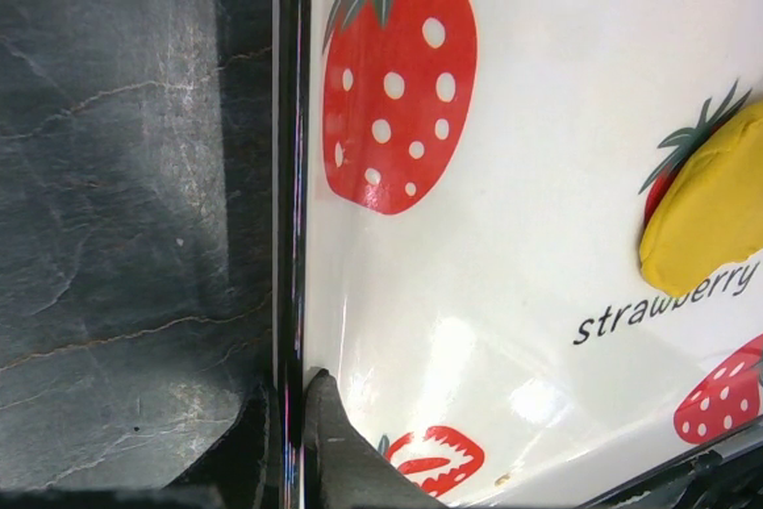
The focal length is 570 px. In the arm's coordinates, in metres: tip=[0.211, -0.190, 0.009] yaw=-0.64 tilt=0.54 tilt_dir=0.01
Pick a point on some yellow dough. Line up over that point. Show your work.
Yellow dough: pixel (751, 180)
Where the gripper would land: (288, 379)
Gap right in the picture ~ 0.164 m
Gap up in the picture ~ 0.034 m
Picture right, in the arm's axes = (cos(yaw), sin(yaw)) = (cos(-0.64), sin(-0.64)) = (0.802, -0.597)
Picture up, in the arm's axes = (-sin(yaw), cos(yaw)) = (0.597, 0.802)
Move = gap right * picture right + gap up * picture up = 0.164 * (0.802, -0.597) + 0.034 * (0.597, 0.802) = (0.152, -0.071) m
Target = tip + move = (0.211, -0.190) + (0.152, -0.071) = (0.363, -0.261) m
Length of the move = sqrt(0.152**2 + (-0.071)**2) = 0.168 m
Lined up before the move (within 0.02 m)? 0.168 >= 0.02, so no
